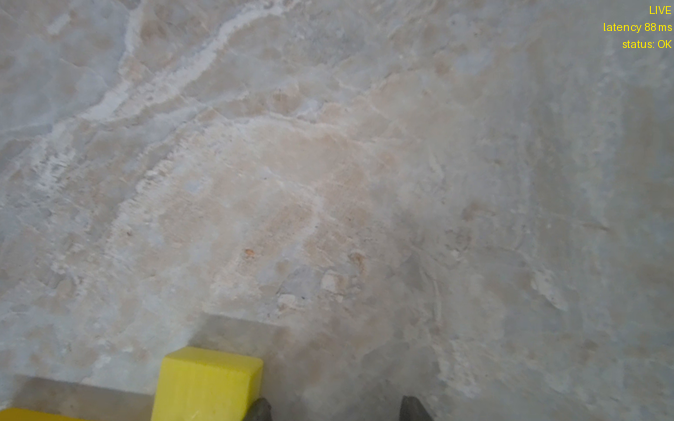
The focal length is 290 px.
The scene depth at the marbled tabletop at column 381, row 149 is 111 mm.
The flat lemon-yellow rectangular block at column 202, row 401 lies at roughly 83 mm from the camera.
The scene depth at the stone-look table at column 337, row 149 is 112 mm.
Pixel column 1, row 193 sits 115 mm from the camera.
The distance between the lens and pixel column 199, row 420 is 82 mm.
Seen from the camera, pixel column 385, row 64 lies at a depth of 118 mm.
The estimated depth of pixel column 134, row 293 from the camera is 104 mm.
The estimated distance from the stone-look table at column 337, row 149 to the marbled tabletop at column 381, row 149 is 16 mm.
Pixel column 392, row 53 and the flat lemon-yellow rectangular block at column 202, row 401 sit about 131 mm from each other.
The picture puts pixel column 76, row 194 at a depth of 113 mm.
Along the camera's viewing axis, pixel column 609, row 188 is 105 mm out.
